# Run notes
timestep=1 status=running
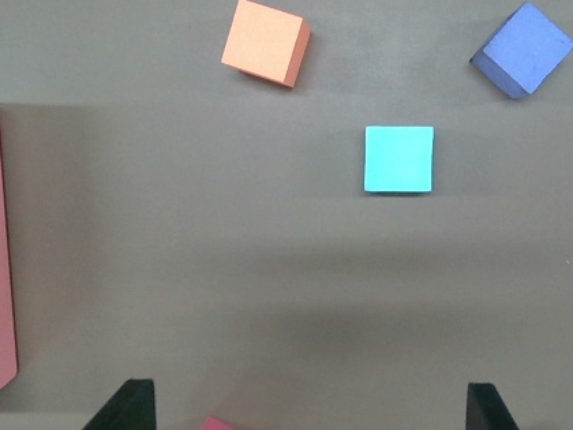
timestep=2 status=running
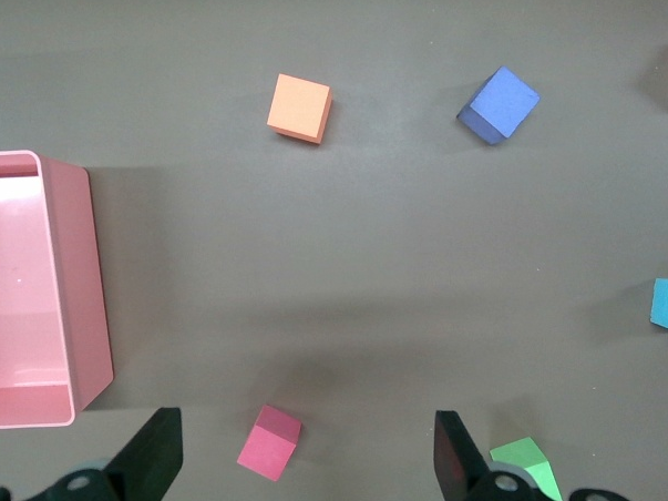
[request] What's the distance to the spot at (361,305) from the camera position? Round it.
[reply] 0.58 m from the camera.
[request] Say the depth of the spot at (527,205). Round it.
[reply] The spot at (527,205) sits about 0.56 m away.
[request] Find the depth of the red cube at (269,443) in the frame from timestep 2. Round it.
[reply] Estimated at 0.54 m.
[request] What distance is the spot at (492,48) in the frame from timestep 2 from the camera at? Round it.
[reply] The spot at (492,48) in the frame from timestep 2 sits about 0.54 m away.
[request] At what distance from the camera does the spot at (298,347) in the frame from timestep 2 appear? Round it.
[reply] I'd estimate 0.59 m.
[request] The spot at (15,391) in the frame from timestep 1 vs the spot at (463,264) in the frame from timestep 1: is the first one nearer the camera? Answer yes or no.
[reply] no
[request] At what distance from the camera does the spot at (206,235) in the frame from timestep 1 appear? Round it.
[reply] About 0.57 m.
